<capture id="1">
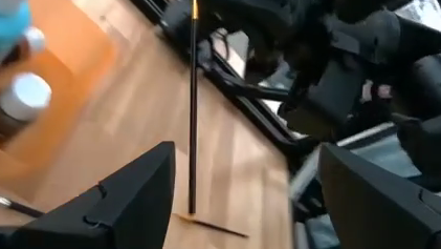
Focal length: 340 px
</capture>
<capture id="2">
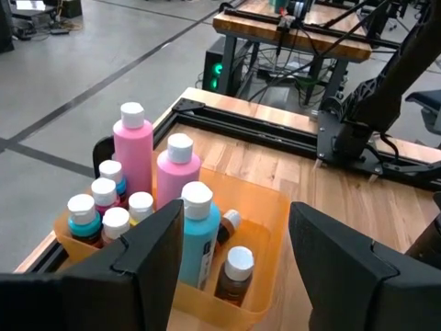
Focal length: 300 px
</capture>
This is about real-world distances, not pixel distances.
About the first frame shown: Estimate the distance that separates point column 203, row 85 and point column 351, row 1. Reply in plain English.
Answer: Straight-line distance, point column 203, row 85 to point column 351, row 1: 45 cm.
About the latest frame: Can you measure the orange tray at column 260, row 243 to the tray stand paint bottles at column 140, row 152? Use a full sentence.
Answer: distance from the orange tray at column 260, row 243 to the tray stand paint bottles at column 140, row 152 is roughly 21 cm
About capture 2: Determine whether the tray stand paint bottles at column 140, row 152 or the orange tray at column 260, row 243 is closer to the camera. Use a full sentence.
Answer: Of the two, the tray stand paint bottles at column 140, row 152 and the orange tray at column 260, row 243, the one nearest the camera is the tray stand paint bottles.
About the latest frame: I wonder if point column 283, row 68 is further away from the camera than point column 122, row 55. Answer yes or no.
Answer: No
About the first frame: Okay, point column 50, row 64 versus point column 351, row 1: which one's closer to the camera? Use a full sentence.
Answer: Comparing point column 50, row 64 and point column 351, row 1, the smaller distance from the camera belongs to point column 351, row 1.
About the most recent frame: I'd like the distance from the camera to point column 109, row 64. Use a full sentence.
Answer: Measured from the camera, point column 109, row 64 is 283 cm away.
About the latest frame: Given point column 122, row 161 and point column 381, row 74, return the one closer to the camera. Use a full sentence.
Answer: Point column 122, row 161 and point column 381, row 74 differ in depth, and the closer of them is point column 122, row 161.
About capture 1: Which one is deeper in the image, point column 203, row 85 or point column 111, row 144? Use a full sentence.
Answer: Of point column 111, row 144 and point column 203, row 85, the one sitting further away is point column 203, row 85.
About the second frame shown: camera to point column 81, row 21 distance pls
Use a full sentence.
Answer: Seen from the camera, point column 81, row 21 lies at a depth of 372 cm.
